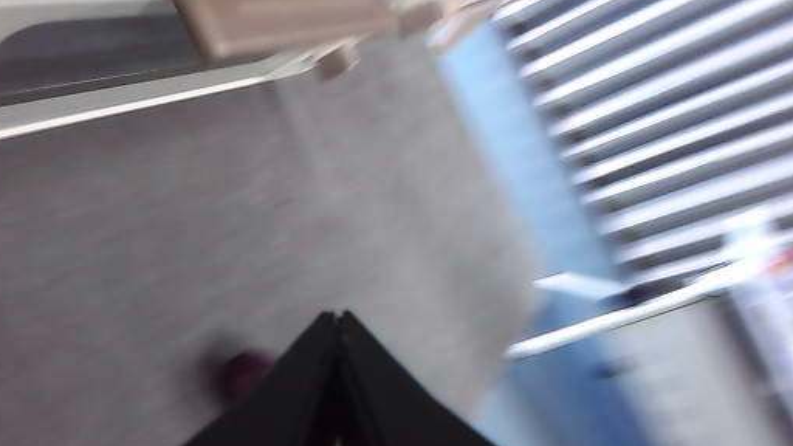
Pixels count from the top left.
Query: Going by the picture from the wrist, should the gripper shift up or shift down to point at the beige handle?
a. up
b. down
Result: a
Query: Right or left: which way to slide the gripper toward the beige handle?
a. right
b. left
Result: b
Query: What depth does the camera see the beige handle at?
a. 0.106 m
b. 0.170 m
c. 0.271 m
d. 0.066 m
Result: c
